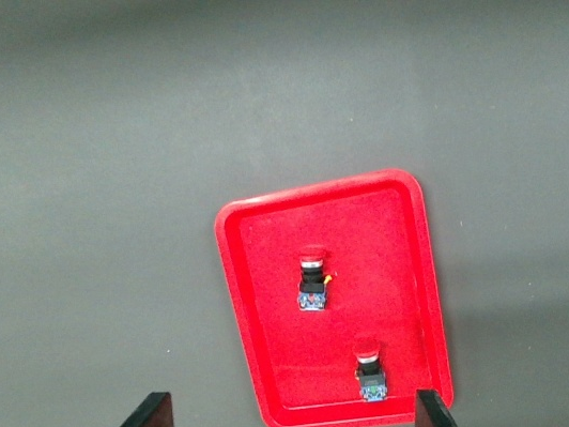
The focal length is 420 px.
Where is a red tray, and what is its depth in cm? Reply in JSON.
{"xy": [365, 218], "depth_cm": 53.2}
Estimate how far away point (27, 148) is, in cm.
57.3
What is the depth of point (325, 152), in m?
0.523
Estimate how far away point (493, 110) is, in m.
0.489
